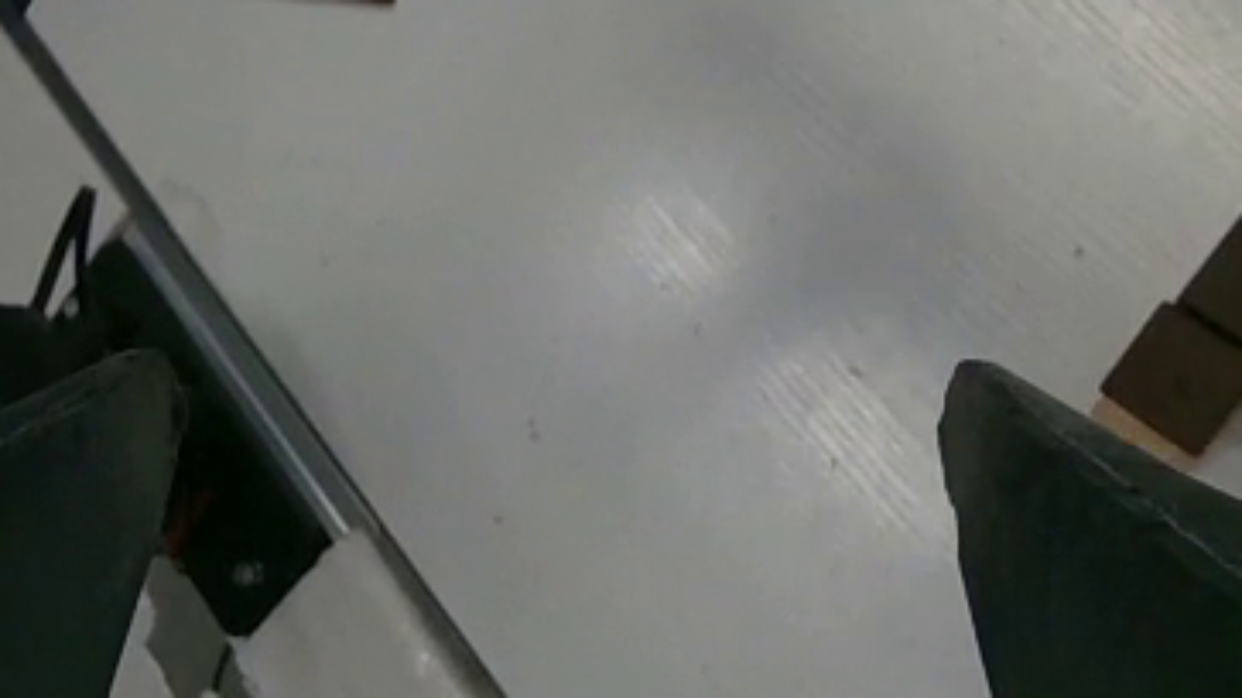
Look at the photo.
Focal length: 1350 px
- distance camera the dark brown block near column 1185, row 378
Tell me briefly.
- It's 34.3 cm away.
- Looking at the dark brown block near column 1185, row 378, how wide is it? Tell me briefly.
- Roughly 2.9 cm.
